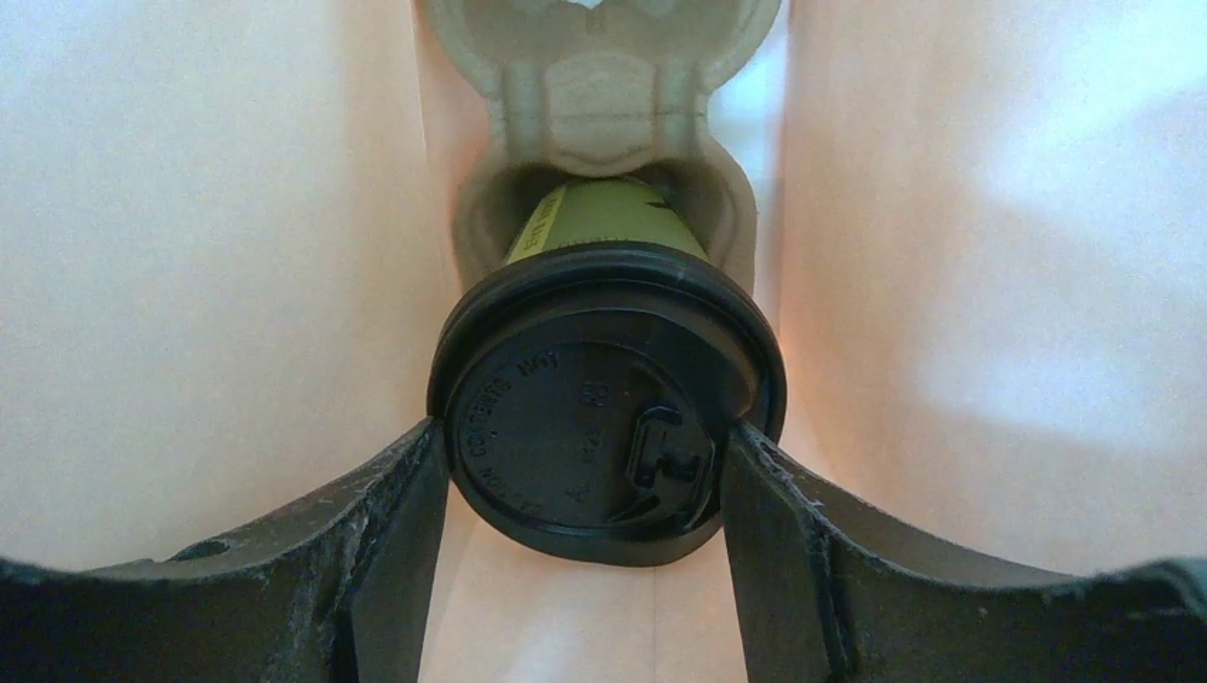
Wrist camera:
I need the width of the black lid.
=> About 8.2 centimetres, judging by the image.
